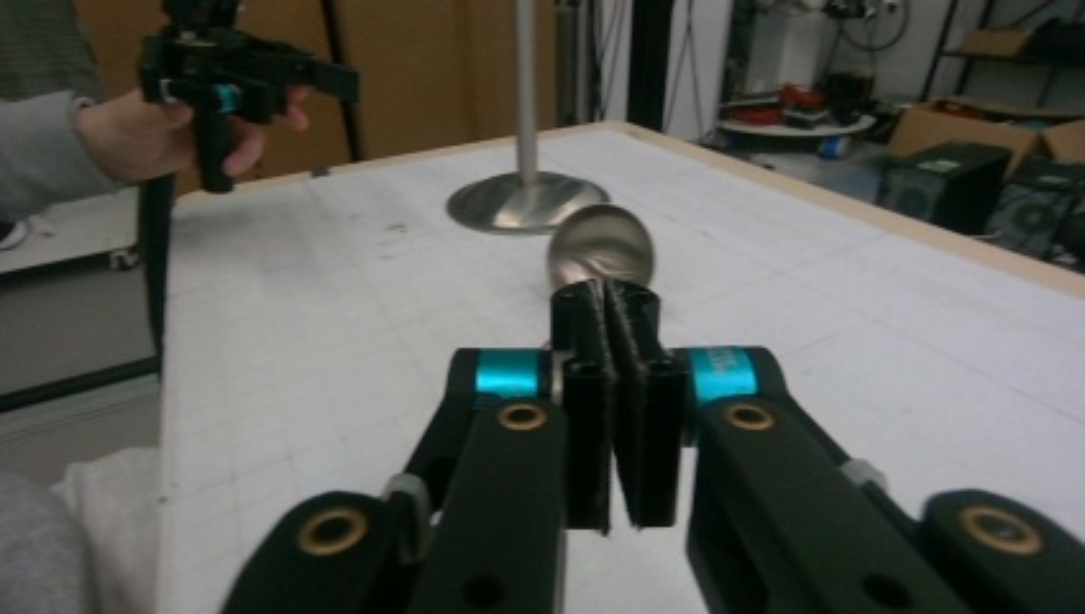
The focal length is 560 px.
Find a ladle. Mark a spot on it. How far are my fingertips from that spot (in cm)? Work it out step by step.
Where the fingertips would meet: at (586, 338), depth ≈ 11.2 cm
Ladle: at (602, 249), depth ≈ 33.1 cm
Forward = object depth - fingertip depth = 33.1 - 11.2 = 21.9 cm
Right of the fingertips ≈ 2.7 cm
Down from the fingertips ≈ -4.0 cm
Total distance = √(forward² + right² + down²) = √(21.9² + 2.7² + (-4.0)²) = 22.4 cm
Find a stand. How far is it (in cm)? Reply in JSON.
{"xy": [525, 193], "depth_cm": 49.5}
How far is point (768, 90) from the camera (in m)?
2.917
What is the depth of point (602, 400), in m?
0.074
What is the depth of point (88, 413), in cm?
121.3
